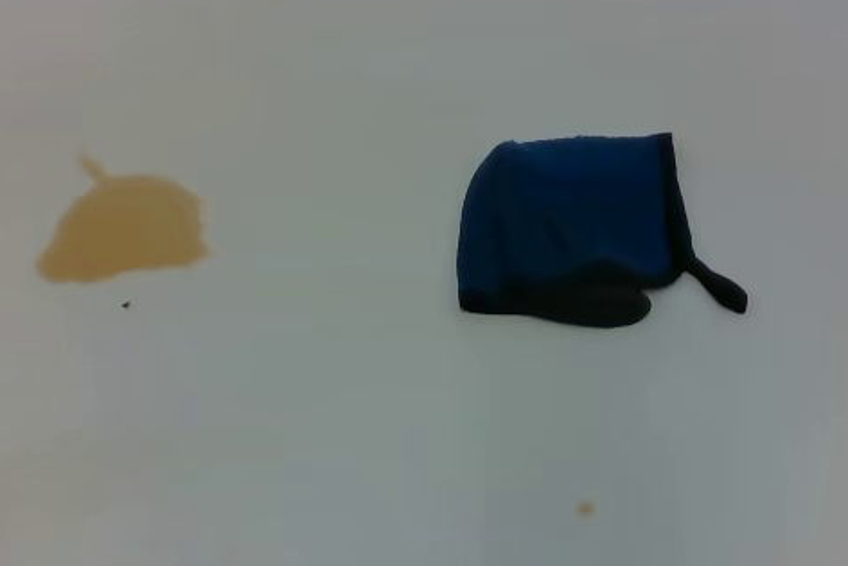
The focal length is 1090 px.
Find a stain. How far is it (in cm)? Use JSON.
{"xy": [137, 221], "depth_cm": 61.7}
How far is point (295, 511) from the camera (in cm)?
51.9
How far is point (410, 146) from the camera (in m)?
0.64
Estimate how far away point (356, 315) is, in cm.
57.9
